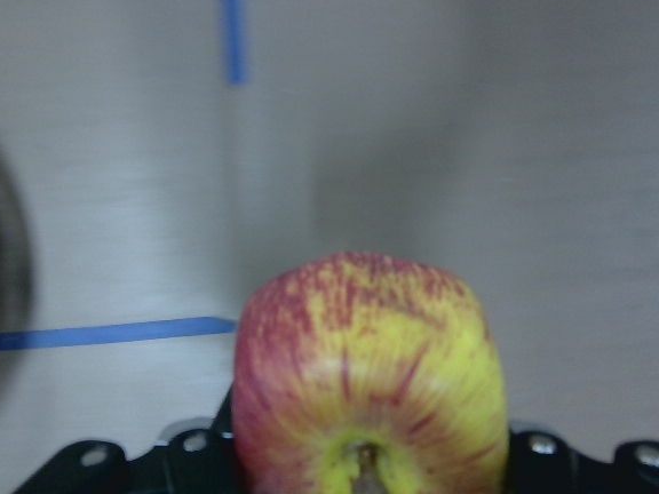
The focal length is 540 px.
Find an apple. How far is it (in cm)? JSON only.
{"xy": [367, 388], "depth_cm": 10.4}
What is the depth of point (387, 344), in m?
0.106
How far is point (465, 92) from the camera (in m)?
0.261
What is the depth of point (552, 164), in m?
0.268
